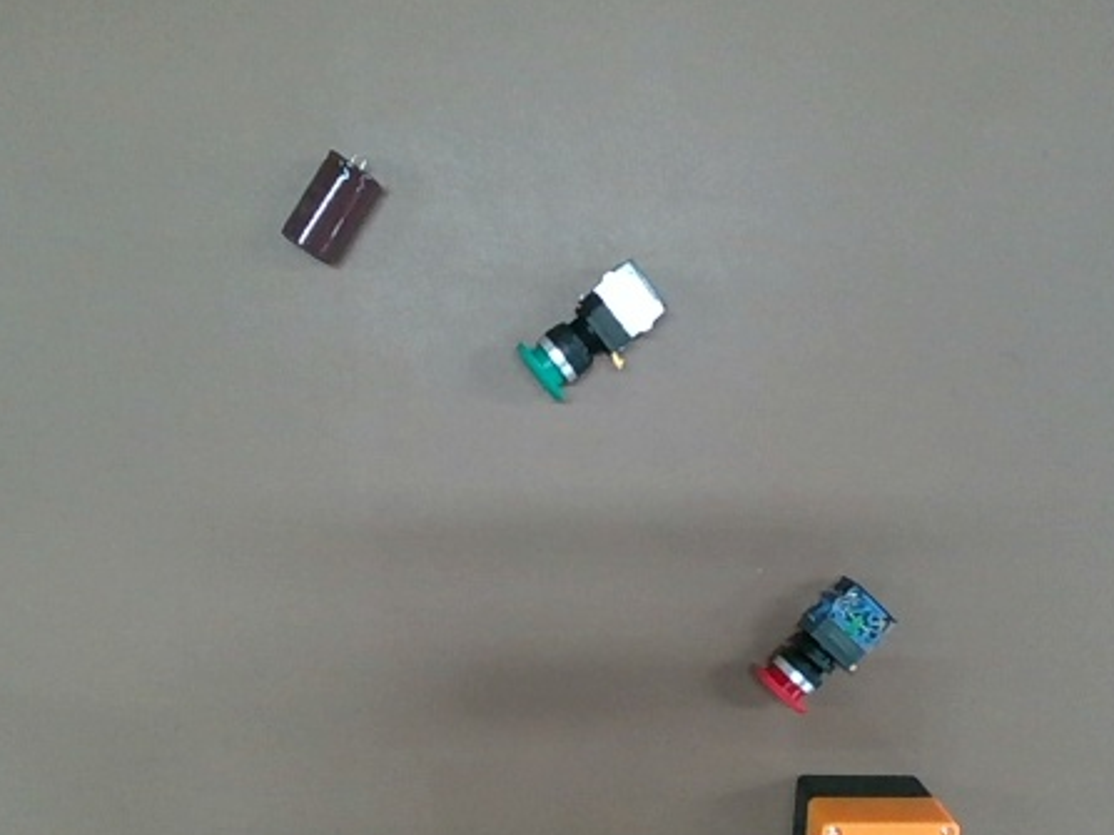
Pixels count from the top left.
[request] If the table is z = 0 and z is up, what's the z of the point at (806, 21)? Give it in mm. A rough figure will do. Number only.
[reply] 0
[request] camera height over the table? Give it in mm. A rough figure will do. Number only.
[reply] 550
